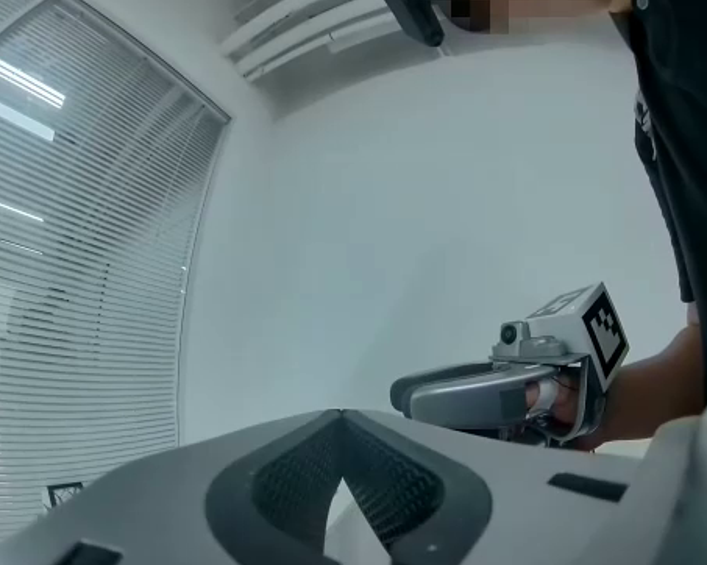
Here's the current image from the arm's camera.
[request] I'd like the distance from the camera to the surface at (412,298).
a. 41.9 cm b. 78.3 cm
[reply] b.
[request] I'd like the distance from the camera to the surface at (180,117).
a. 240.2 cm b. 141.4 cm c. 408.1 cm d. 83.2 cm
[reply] d.
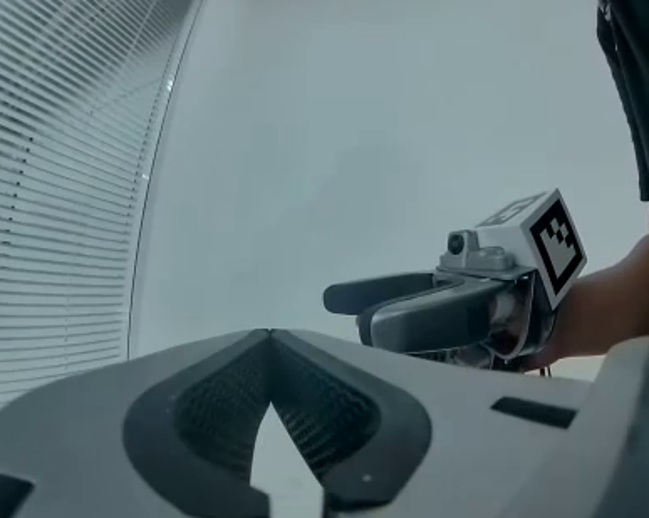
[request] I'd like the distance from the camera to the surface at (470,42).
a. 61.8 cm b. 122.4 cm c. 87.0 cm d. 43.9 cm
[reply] a.
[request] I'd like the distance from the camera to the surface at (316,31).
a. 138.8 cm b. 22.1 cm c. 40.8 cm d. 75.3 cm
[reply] d.
